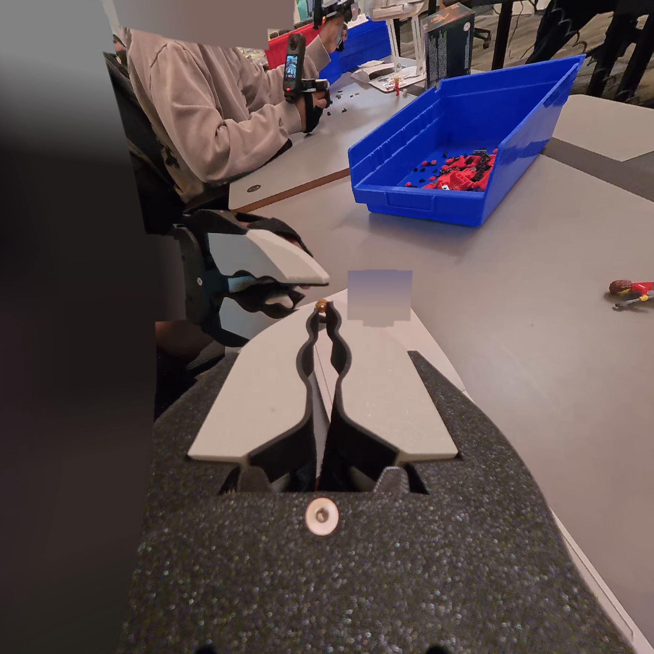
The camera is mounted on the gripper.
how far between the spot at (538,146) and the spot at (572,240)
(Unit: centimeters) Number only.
19.8
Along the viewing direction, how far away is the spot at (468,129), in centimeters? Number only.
51.9
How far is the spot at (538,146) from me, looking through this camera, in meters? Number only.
0.418
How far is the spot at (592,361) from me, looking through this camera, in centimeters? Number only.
23.9
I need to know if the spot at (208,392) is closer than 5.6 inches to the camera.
yep
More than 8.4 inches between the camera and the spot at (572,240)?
yep
